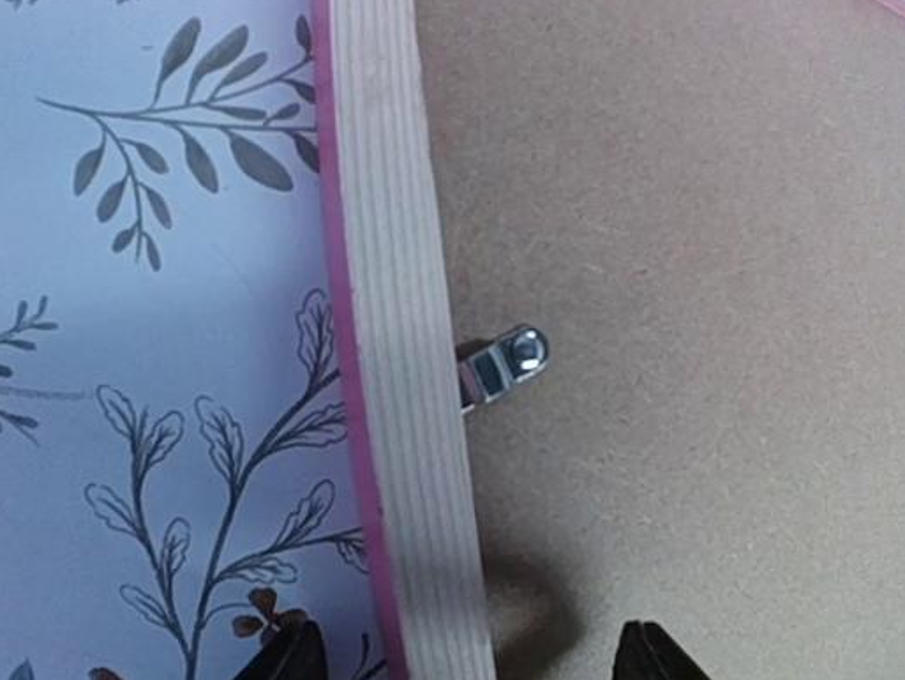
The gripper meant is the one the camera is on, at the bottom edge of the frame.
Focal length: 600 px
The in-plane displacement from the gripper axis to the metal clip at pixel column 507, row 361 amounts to 6 millimetres right and 40 millimetres up.
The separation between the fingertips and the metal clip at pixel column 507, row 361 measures 51 millimetres.
